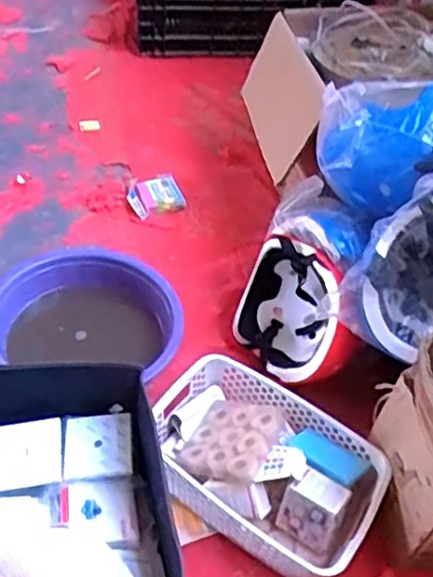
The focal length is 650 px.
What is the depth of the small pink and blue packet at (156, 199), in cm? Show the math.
Opposite edges: (128, 204), (180, 190)
Real size ≈ 11.1 cm
Size in the image = √((180 − 128)² + (204 − 190)²) = 54 px
Distance from the camera = focal length × real size / size in the image = 650 × 11.1 / 54 = 133.6 cm
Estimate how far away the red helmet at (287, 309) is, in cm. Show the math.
Opposite edges: (290, 235), (290, 385)
Real size ≈ 23.0 cm
Size in the image = 385 − 235 = 150 px
Distance from the camera = focal length × real size / size in the image = 650 × 23.0 / 150 = 99.7 cm
